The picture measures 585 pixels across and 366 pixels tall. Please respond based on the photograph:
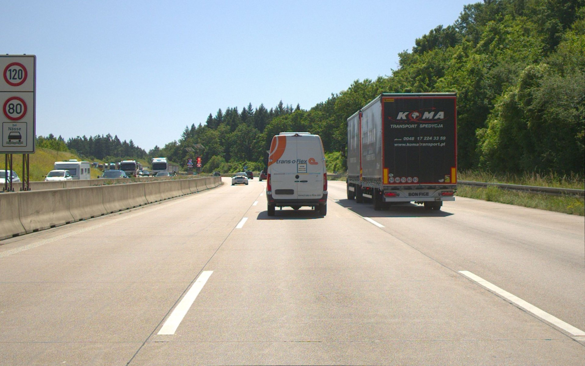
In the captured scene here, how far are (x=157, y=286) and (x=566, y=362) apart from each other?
669 cm

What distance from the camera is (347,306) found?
1178 cm

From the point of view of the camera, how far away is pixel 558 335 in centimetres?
968

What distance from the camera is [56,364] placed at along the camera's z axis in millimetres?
8224

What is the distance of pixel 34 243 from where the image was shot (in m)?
22.2

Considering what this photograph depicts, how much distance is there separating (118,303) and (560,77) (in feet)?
136

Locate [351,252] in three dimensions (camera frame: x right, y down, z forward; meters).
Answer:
(1.13, 1.35, 19.53)

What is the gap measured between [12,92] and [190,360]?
24126 millimetres

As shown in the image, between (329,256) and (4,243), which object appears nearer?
(329,256)

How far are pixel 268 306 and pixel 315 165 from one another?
20.0 m

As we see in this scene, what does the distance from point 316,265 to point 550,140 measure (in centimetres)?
4089

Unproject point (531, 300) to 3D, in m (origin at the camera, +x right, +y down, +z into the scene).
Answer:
(2.84, 1.42, 12.30)

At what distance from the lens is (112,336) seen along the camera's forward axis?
9622mm

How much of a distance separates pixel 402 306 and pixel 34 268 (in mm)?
7025

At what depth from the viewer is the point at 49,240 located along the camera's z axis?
22.7m

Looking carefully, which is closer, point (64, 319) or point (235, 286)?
point (64, 319)

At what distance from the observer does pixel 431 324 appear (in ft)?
34.1

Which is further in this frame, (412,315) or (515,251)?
(515,251)

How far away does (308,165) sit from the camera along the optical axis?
104ft

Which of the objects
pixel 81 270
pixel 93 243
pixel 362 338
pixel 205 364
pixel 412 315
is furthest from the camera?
pixel 93 243

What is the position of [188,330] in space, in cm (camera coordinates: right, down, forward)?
(-99, 145, 1006)

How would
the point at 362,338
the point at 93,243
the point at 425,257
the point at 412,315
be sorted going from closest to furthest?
the point at 362,338
the point at 412,315
the point at 425,257
the point at 93,243

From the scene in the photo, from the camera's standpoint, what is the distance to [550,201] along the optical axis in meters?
38.9
